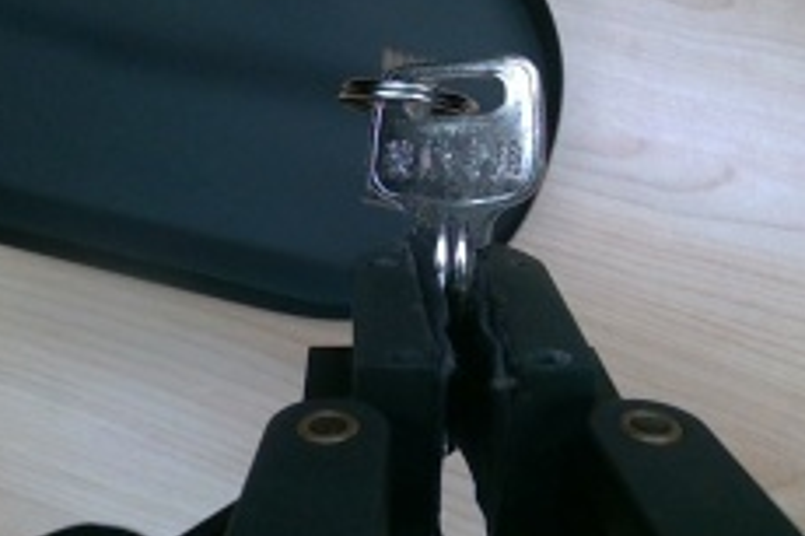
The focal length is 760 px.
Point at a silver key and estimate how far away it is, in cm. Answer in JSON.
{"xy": [456, 152], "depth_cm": 10.2}
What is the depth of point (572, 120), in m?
0.281
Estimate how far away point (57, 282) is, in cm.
30.4
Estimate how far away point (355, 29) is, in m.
0.282
